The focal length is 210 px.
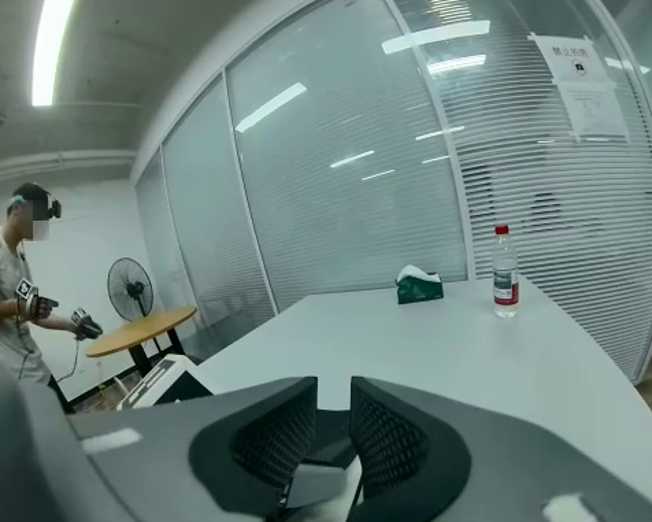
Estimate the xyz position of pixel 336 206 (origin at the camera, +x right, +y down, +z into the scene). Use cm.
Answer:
(4.6, -25.0, 92.2)

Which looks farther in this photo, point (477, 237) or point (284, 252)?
point (284, 252)

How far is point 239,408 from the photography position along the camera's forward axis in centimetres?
6.4

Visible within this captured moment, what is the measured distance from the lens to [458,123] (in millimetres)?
611

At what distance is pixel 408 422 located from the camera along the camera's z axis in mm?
58

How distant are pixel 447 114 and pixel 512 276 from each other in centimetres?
64.0

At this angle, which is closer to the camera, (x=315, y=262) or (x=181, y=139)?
(x=315, y=262)

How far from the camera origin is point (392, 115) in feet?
2.365

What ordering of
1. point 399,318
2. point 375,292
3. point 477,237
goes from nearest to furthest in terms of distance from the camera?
point 399,318 < point 477,237 < point 375,292

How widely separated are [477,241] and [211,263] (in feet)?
5.450

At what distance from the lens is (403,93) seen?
2.220 ft

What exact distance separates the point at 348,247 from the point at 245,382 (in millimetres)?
689

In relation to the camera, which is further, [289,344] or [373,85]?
[373,85]

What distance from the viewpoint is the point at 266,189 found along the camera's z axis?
42.75 inches

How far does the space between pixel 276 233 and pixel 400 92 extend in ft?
2.932

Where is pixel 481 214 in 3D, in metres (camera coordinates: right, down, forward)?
(0.572, -0.181, 0.644)

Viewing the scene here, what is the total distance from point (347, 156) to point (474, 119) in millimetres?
529

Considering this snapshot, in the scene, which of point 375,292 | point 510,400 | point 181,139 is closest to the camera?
point 510,400

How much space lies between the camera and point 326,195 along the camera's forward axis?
93.2 centimetres

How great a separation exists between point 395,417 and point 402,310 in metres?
0.597

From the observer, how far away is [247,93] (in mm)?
1018

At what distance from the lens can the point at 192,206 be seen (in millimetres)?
1461

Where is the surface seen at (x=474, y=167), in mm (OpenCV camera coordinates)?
(538, -351, 622)
